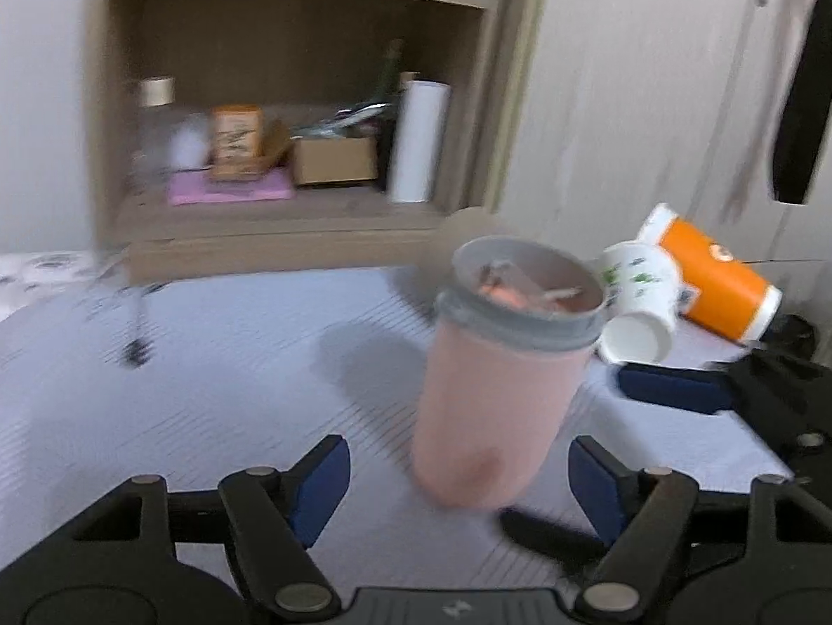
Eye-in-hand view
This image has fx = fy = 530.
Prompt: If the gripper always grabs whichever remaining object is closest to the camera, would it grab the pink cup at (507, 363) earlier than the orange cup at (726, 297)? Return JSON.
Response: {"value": "yes"}

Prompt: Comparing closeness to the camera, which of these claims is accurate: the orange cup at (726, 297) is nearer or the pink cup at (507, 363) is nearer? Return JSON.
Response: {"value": "the pink cup is nearer"}

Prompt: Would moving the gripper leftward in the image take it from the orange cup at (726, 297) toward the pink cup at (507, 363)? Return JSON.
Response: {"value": "yes"}

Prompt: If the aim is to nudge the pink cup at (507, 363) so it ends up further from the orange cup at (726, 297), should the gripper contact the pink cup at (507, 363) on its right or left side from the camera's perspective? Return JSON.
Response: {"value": "right"}

